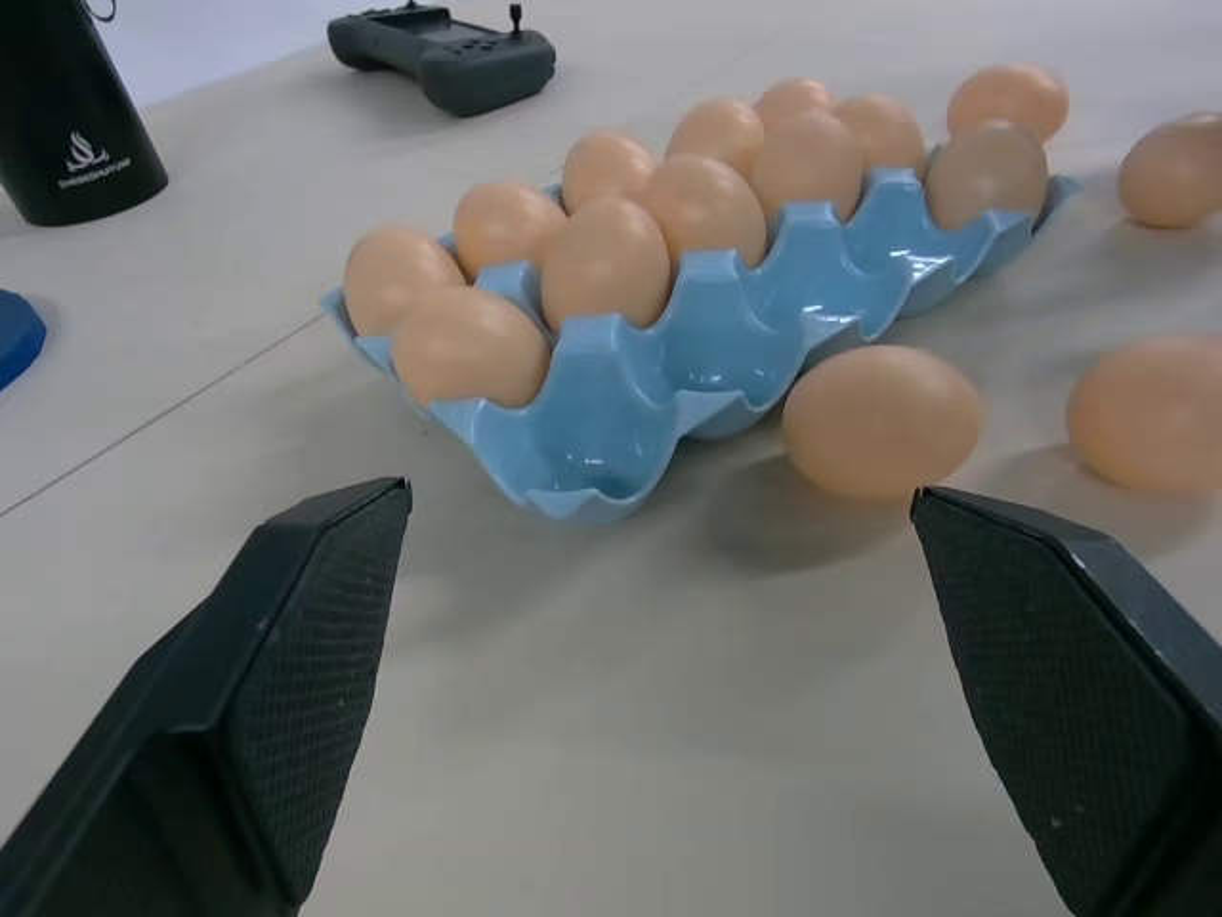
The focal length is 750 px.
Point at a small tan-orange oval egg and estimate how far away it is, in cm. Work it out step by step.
Pixel: (608, 262)
Edges: (543, 266), (669, 260)
Apparent size = √((669 − 543)² + (266 − 260)²) = 126 px
True size ≈ 3.8 cm
Depth = focal length × true size ÷ apparent size = 750 × 3.8 ÷ 126 = 22.6 cm
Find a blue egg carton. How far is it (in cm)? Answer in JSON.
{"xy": [583, 453], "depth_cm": 20.0}
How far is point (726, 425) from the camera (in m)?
0.20
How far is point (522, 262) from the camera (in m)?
0.24
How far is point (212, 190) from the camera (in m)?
0.42
